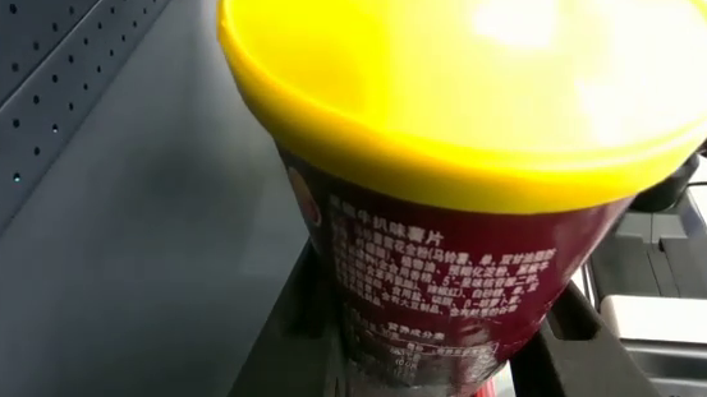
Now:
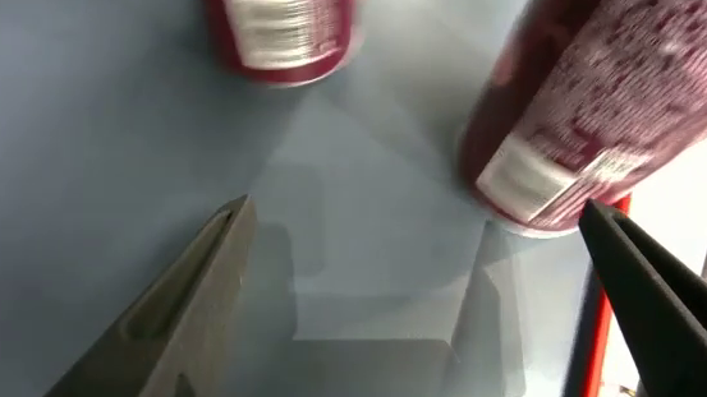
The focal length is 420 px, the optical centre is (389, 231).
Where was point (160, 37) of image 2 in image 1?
[58, 379]
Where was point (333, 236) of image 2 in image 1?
out of view
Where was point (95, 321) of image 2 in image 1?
out of view
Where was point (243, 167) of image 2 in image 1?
out of view
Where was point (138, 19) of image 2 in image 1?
[34, 369]
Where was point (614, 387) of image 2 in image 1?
out of view
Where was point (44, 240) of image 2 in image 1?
out of view
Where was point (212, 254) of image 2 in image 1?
on the gripper
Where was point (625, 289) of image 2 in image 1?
on the gripper
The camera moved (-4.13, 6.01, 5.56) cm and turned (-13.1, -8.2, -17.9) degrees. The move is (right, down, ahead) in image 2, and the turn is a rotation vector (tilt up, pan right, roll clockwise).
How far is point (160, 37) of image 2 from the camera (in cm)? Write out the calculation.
In image 1: (58, 379)
Lens distortion: small
Without the rotation = (58, 379) rotated by (13.1, 8.2, 17.9) degrees = (141, 184)
Parallax in y = 184 - 37 = 147 px
Pixels from centre = 184 - 231 = -47 px
Depth = (focal length × move down - pixels from centre × move ahead) / parallax = (420 × 6.01 - (-47) × 5.56) / 147 = (2524.2 - (-261.32)) / 147 = 2785.52 / 147 = 18.9 cm
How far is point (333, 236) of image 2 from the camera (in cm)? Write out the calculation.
In image 1: out of view, so can't triangulate
Depth by eye ≈ 15.9 cm
